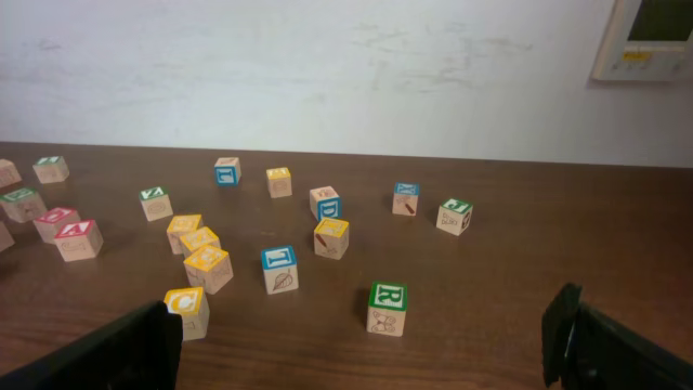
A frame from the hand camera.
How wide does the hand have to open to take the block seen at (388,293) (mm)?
30 millimeters
